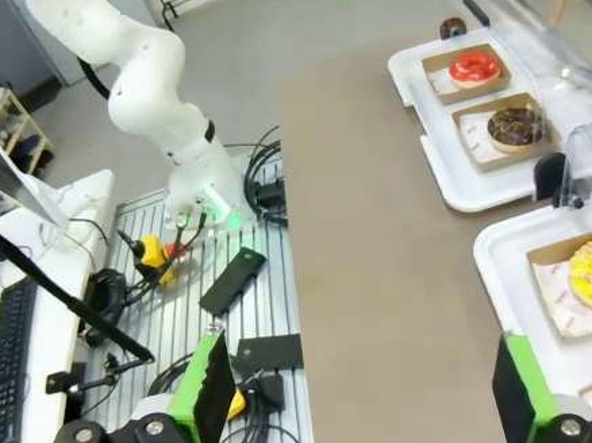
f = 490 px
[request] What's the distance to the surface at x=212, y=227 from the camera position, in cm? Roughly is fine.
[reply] Roughly 104 centimeters.
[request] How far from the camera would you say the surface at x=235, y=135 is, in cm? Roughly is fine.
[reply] Roughly 254 centimeters.
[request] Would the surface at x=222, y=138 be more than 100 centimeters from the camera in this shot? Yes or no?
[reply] Yes.
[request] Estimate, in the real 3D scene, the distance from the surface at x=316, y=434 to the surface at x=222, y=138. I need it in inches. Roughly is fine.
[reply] Roughly 86 inches.
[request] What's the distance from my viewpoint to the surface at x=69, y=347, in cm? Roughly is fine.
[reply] Roughly 92 centimeters.
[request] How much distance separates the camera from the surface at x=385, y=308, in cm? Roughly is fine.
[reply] Roughly 63 centimeters.
